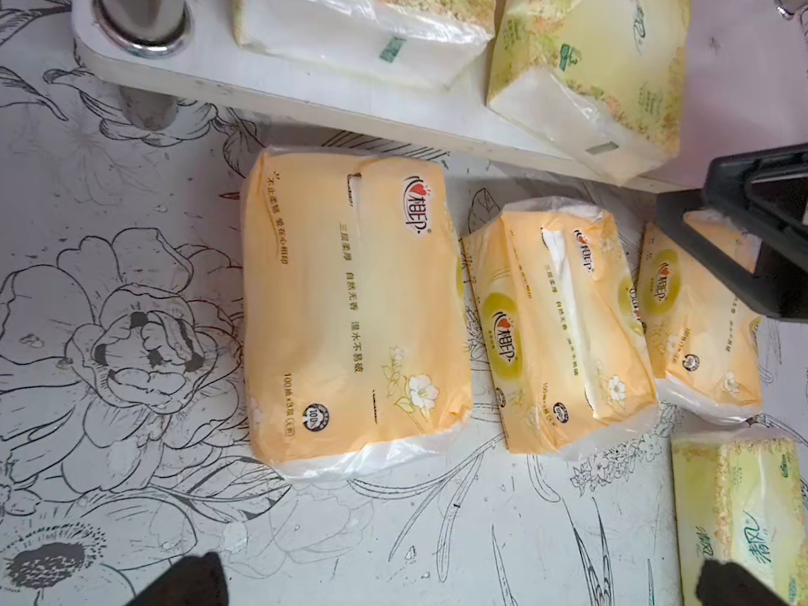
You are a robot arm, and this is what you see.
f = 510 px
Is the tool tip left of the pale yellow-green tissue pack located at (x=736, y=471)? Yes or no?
yes
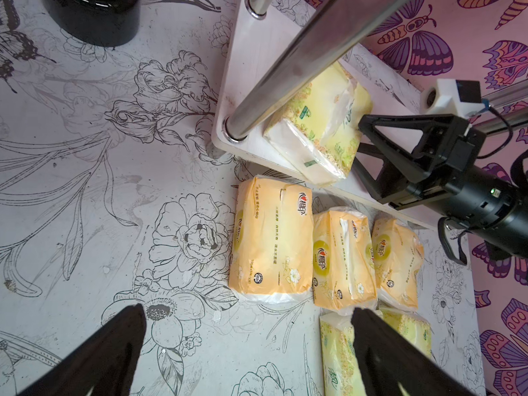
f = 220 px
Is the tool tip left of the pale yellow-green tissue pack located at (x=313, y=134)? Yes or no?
yes
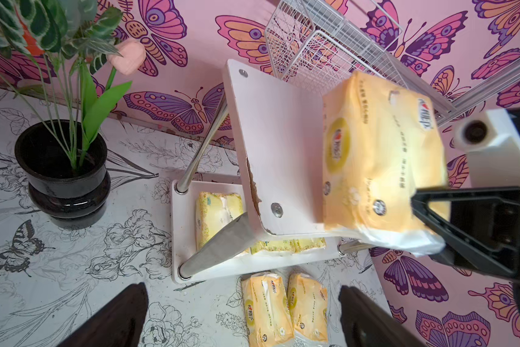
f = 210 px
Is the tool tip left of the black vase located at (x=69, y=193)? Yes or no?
no
